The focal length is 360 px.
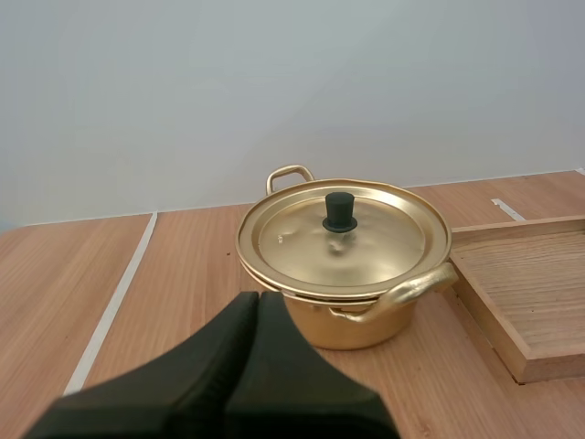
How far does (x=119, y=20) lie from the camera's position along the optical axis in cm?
36.7

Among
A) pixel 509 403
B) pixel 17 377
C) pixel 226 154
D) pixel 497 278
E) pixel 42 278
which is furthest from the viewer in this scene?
pixel 226 154

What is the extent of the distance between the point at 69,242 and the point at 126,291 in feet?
0.480

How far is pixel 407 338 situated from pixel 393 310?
0.088 meters

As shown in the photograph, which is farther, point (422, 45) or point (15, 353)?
point (422, 45)

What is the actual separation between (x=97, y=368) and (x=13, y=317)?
122mm

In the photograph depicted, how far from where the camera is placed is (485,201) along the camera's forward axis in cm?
45.7

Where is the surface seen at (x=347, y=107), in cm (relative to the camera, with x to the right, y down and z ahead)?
(6.1, -13.8, 44.0)

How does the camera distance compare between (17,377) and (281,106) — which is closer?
(17,377)

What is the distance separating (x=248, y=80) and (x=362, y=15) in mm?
146

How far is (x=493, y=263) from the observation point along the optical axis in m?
0.336

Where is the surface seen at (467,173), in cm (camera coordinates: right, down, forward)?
(24.1, -6.4, 50.5)

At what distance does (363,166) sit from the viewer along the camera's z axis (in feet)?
1.592

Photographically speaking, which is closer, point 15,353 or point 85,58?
point 15,353

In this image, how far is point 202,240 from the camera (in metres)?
0.420

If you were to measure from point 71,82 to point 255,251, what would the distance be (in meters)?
0.310

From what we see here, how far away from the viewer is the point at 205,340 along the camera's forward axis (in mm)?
83

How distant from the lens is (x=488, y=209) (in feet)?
1.444

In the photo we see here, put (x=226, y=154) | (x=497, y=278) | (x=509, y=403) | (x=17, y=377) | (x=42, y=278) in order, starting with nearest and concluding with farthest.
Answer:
(x=509, y=403), (x=17, y=377), (x=497, y=278), (x=42, y=278), (x=226, y=154)

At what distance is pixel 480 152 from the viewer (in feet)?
1.611

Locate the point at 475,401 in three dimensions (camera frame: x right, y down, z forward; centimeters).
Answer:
(11.6, 12.0, 23.1)

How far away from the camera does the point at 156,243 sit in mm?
419

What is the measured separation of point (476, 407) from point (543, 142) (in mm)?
418
